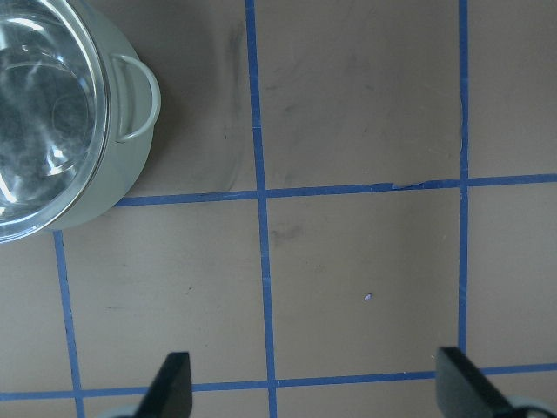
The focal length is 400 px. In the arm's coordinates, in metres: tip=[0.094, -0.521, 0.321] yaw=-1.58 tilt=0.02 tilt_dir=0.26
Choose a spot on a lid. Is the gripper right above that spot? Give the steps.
Lid: pixel (53, 91)
Where the gripper would land: (292, 237)
Offset right in the image ≈ -0.248 m
Offset up in the image ≈ 0.165 m
Image right, in the arm's axes = (cos(yaw), sin(yaw)) = (cos(-1.58), sin(-1.58)) = (-0.009, -1.000)
Image up, in the arm's axes = (-sin(yaw), cos(yaw)) = (1.000, -0.009)
Move = offset right × image right + offset up × image up = -0.248 × (-0.009, -1.000) + 0.165 × (1.000, -0.009) = (0.167, 0.247) m
New position = tip + move = (0.094, -0.521) + (0.167, 0.247) = (0.261, -0.274) m
Distance to move = √(0.167² + 0.247²) = 0.298 m
Lined up (within 0.02 m)? 0.298 ≥ 0.02, so no
